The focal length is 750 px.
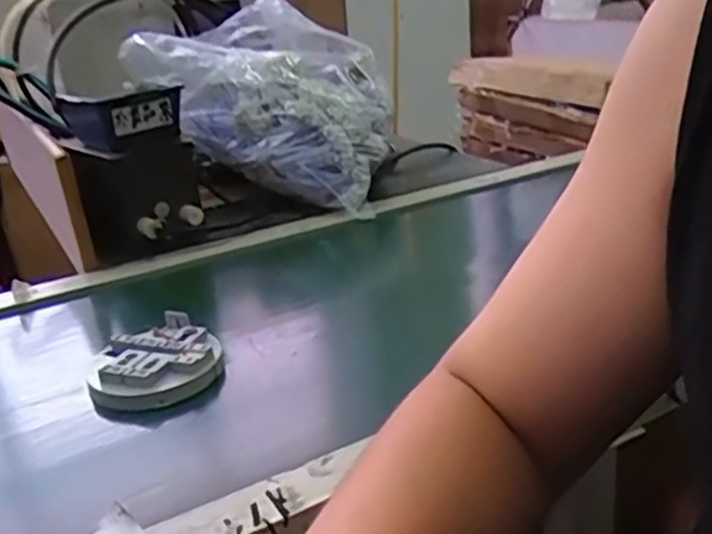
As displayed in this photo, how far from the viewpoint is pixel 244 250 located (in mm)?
870

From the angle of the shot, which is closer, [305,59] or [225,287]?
[225,287]

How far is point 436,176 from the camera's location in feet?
3.588

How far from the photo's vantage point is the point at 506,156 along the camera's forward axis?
1.387 meters

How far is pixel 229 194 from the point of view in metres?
1.169

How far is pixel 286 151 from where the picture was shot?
37.16 inches

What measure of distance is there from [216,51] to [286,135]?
0.165 metres

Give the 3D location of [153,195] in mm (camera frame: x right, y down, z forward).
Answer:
(-249, -88, 938)

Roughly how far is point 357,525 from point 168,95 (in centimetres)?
67.9

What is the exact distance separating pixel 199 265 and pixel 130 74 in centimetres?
30.7

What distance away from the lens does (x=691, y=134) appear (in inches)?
10.06

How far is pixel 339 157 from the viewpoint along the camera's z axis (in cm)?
94.4

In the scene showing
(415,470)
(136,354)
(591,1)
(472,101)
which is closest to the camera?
(415,470)

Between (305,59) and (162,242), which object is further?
(305,59)

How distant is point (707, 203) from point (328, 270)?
749 mm

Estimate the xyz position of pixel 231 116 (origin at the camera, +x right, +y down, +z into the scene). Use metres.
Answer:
(-0.162, -0.197, 0.992)

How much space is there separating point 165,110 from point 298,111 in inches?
6.61

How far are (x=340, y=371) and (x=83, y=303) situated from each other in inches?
23.03

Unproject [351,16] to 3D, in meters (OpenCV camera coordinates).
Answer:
(-0.014, -0.836, 2.517)

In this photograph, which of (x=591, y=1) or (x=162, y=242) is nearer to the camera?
(x=162, y=242)

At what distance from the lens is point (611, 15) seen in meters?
2.014

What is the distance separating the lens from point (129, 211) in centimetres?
90.8

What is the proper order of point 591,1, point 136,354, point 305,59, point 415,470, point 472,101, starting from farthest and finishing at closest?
point 591,1, point 472,101, point 305,59, point 136,354, point 415,470
